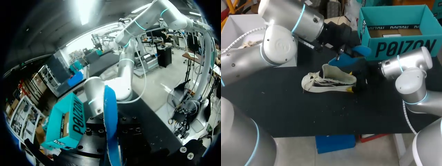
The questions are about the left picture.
**Question:** Estimate the real-world distance between the spot at [173, 75] and the spot at [76, 42].
**Answer:** 21.6 ft.

**Question:** So how far away from us is the spot at [153, 51] in this picture?
**Answer:** 6.4 ft.

**Question:** Work out how far the spot at [71, 85] is from the spot at [153, 51].
**Answer:** 8.0 ft.

**Question:** Does the spot at [76, 42] fall at a range of less than 32 ft from the camera? Return a boolean.
**Answer:** True

**Question:** closer one? the spot at [161, 87] / the spot at [98, 52]
**Answer:** The spot at [161, 87].

**Question:** From where this photo was taken, how far away is the spot at [71, 85]?
**Answer:** 4.1 ft.

